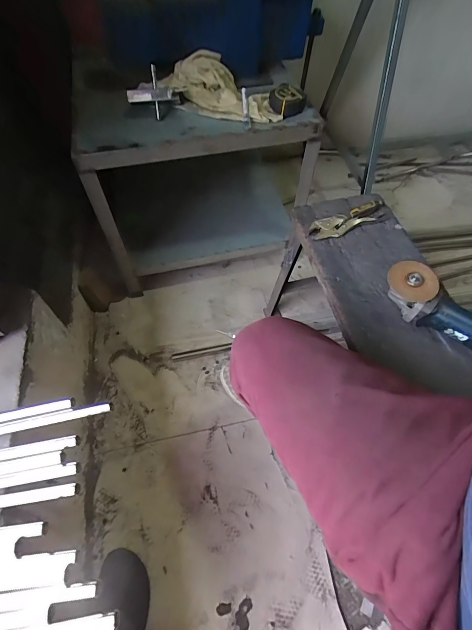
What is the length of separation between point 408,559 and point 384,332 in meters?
0.409

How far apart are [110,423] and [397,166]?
1514 millimetres

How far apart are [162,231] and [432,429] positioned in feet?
3.005

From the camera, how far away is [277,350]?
0.473 meters

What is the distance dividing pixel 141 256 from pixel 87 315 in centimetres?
26.5

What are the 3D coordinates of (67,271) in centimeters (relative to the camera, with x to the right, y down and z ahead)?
(-51.0, -13.0, 102.3)

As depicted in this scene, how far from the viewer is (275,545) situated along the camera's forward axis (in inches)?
32.23

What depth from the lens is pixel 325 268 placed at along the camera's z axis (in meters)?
0.759

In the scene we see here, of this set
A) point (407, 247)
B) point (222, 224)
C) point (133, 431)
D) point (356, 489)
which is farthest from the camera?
point (222, 224)

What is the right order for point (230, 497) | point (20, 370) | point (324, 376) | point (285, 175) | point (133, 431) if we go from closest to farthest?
point (324, 376), point (20, 370), point (230, 497), point (133, 431), point (285, 175)

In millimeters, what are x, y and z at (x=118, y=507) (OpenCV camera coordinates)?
(-294, 479, 843)

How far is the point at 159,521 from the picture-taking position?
834 mm

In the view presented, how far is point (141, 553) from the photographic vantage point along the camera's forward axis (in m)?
0.791

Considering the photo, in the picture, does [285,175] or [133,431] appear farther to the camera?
[285,175]

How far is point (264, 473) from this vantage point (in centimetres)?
89.7

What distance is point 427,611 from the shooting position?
13.00 inches

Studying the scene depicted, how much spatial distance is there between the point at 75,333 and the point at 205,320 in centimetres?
40.2

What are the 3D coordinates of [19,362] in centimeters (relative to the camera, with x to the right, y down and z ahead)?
(-42.3, 9.3, 66.2)

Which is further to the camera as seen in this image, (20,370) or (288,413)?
(20,370)

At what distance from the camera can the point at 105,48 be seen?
83.0 cm

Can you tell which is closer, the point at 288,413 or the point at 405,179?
the point at 288,413

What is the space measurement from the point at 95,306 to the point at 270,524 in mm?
826

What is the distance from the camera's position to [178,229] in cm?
110.2
